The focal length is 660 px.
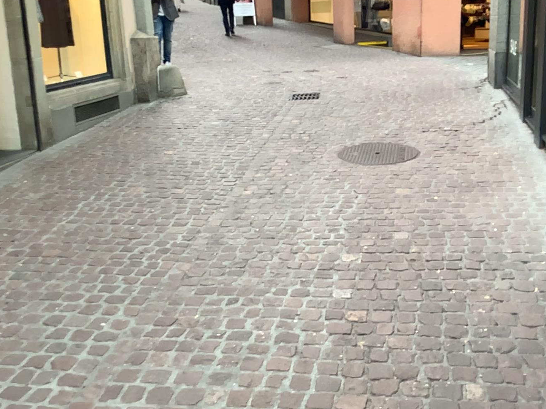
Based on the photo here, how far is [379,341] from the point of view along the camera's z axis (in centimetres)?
284

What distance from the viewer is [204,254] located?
3865 millimetres

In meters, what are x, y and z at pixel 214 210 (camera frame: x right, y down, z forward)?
(-0.40, 0.04, 4.55)

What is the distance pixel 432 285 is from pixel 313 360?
2.76ft

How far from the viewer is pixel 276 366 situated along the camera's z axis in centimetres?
273

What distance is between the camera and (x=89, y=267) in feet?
12.4

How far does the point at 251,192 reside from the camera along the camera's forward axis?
16.0 feet

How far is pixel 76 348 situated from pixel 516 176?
3.23m

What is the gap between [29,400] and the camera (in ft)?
8.59

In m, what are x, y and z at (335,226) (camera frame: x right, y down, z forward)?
(0.39, 0.14, 4.13)

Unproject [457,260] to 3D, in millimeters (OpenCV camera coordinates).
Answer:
(979, 298, 3504)

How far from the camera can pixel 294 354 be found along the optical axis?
281 centimetres

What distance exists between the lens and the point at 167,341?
117 inches

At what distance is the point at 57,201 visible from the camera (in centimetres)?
492
